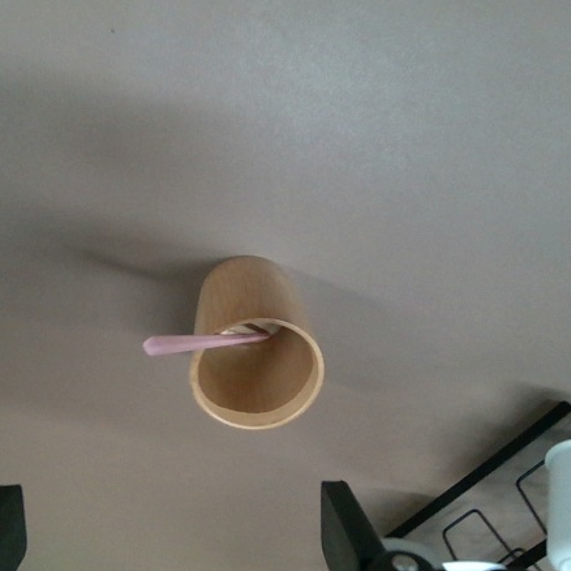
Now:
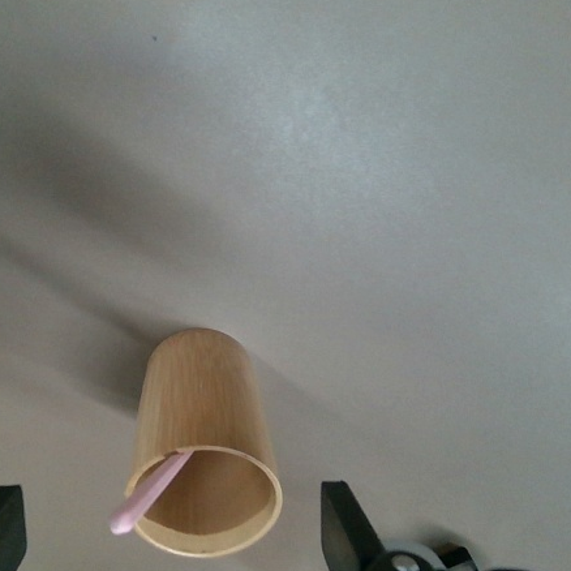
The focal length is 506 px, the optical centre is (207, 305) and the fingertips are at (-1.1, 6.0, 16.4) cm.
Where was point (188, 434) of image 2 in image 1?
[224, 319]
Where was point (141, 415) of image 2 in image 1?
[194, 329]
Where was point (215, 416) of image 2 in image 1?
[246, 302]
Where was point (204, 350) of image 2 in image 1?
[237, 267]
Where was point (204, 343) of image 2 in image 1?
[236, 264]
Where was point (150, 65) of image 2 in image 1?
[116, 53]
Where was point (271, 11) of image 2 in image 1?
out of view
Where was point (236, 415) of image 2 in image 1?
[265, 298]
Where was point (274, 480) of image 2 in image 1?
[309, 339]
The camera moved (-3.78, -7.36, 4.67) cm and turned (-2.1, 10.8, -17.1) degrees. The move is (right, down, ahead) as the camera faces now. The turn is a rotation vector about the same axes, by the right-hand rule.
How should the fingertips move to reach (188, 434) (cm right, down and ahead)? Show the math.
In image 1: (224, 319)
Lens distortion: small
With the camera's turn undone = (224, 319) rotated by (2.1, -10.8, 17.1) degrees = (127, 291)
Shift in y = 291 - 434 = -143 px
Pixels from centre = 291 - 305 = -14 px
Depth = (focal length * move down - pixels from centre * move ahead) / shift = (506 * (-7.36) - (-14) * 4.67) / (-143) = (-3724.16 - (-65.38)) / (-143) = -3658.78 / (-143) = 25.6 cm
Right of the camera = (x - centre x) * depth / focal length = (188 - 207) * 25.6 / 506 = -1.0 cm
Down from the camera = (y - centre y) * depth / focal length = (434 - 305) * 25.6 / 506 = 6.5 cm
From the fingertips = (right, down, depth) - fingertips = (-1.0, 6.5, 25.6) - (-1.1, 6.0, 16.4) = (0.1, 0.5, 9.2) cm
Is that point where the fingertips would close? no
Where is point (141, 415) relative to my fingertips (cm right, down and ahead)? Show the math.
In image 1: (194, 329)
Lens distortion: small
With the camera's turn undone = (194, 329) rotated by (2.1, -10.8, 17.1) degrees = (94, 292)
Shift in y = 292 - 415 = -123 px
Pixels from centre = 292 - 305 = -13 px
Depth = (focal length * move down - pixels from centre * move ahead) / shift = (506 * (-7.36) - (-13) * 4.67) / (-123) = (-3724.16 - (-60.71)) / (-123) = -3663.45 / (-123) = 29.8 cm
Right of the camera = (x - centre x) * depth / focal length = (141 - 207) * 29.8 / 506 = -3.9 cm
Down from the camera = (y - centre y) * depth / focal length = (415 - 305) * 29.8 / 506 = 6.5 cm
From the fingertips = (right, down, depth) - fingertips = (-3.9, 6.5, 29.8) - (-1.1, 6.0, 16.4) = (-2.8, 0.5, 13.4) cm
Is that point where the fingertips would close? no
